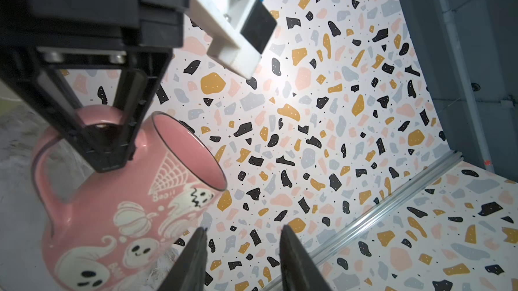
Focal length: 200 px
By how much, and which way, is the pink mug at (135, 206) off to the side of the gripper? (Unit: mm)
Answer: Roughly 70 millimeters to the left for the pink mug at (135, 206).
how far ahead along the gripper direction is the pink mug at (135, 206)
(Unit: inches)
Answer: The pink mug at (135, 206) is 1.2 inches ahead.
